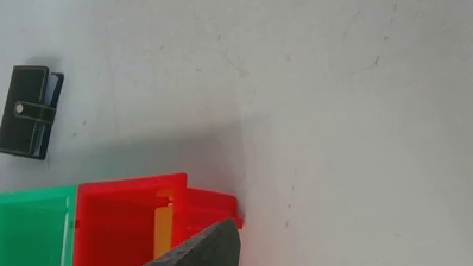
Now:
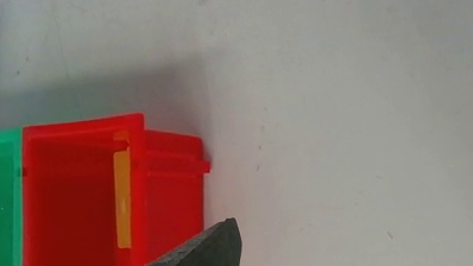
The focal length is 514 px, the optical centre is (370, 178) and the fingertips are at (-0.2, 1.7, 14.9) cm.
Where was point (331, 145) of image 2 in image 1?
[354, 205]
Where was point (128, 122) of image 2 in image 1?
[173, 181]
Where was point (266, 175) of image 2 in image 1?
[294, 231]
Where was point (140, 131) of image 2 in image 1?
[183, 188]
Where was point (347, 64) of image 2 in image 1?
[371, 131]
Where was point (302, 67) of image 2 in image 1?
[330, 133]
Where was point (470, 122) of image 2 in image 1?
out of view
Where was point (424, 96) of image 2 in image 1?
[440, 161]
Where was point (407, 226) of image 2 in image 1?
out of view
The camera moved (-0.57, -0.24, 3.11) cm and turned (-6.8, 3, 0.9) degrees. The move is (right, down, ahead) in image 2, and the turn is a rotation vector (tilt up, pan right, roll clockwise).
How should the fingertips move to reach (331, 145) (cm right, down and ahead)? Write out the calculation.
Match in image 1: (354, 205)
Lens distortion: small
Corrected for the turn = (354, 205) rotated by (6.8, -3, -0.9) degrees = (327, 144)
Shift in x = 327 − 331 = -4 px, too small to triangulate
Estimated depth ≈ 38.1 cm
Right of the camera = (x − centre x) × depth / focal length = (331 − 370) × 38.1 / 514 = -2.9 cm
Down from the camera = (y − centre y) × depth / focal length = (145 − 178) × 38.1 / 514 = -2.4 cm
Offset = (right, down, depth) − fingertips = (-2.9, -2.4, 38.1) − (-0.2, 1.7, 14.9) = (-2.7, -4.1, 23.2) cm
Would the fingertips close on that exact spot? no
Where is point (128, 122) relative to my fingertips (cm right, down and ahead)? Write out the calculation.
Match in image 1: (173, 181)
Lens distortion: small
Corrected for the turn = (173, 181) rotated by (6.8, -3, -0.9) degrees = (140, 123)
Shift in x = 140 − 128 = 12 px
Pixels from centre = 140 − 370 = -230 px
Depth = (focal length × move right − pixels from centre × move ahead) / shift = (514 × (-0.57) − (-230) × 3.11) / 12 = (-292.98 − (-715.3)) / 12 = 422.32 / 12 = 35.2 cm
Right of the camera = (x − centre x) × depth / focal length = (128 − 370) × 35.2 / 514 = -16.6 cm
Down from the camera = (y − centre y) × depth / focal length = (122 − 178) × 35.2 / 514 = -3.8 cm
Offset = (right, down, depth) − fingertips = (-16.6, -3.8, 35.2) − (-0.2, 1.7, 14.9) = (-16.4, -5.5, 20.3) cm
Would the fingertips close on that exact spot? no
